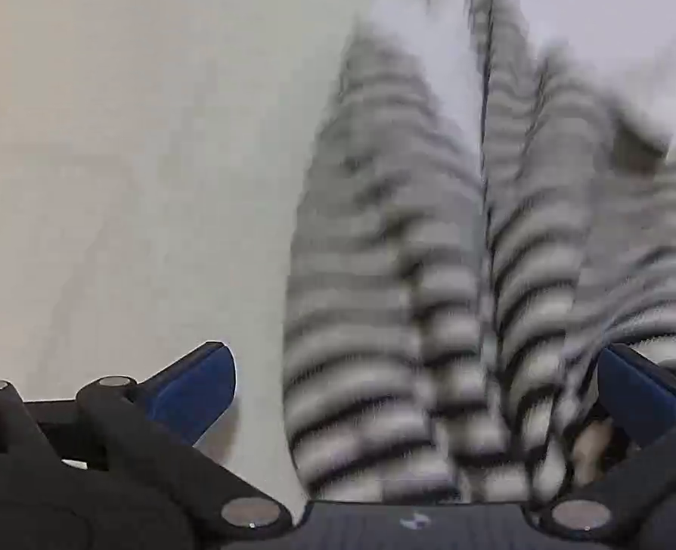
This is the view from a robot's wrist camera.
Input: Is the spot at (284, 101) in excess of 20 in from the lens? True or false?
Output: False.
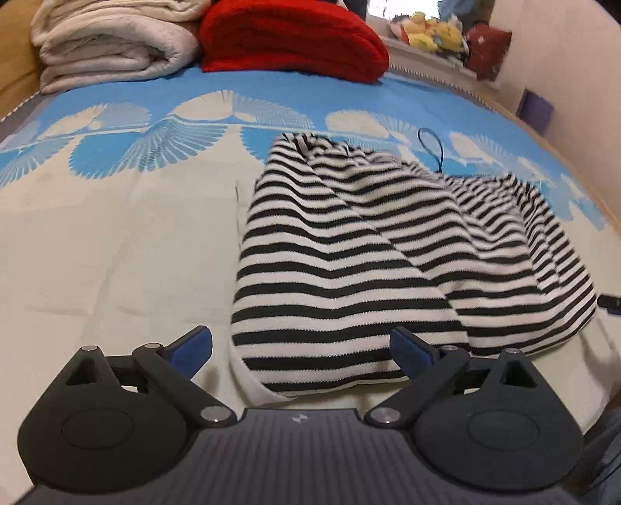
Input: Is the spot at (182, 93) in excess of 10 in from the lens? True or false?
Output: True.
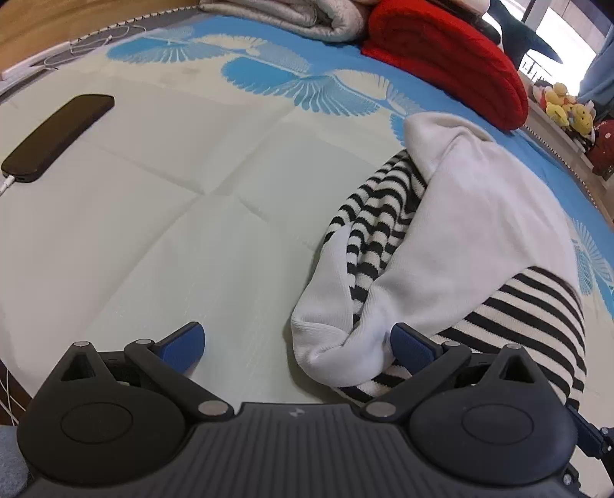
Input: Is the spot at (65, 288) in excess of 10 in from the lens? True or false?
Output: False.
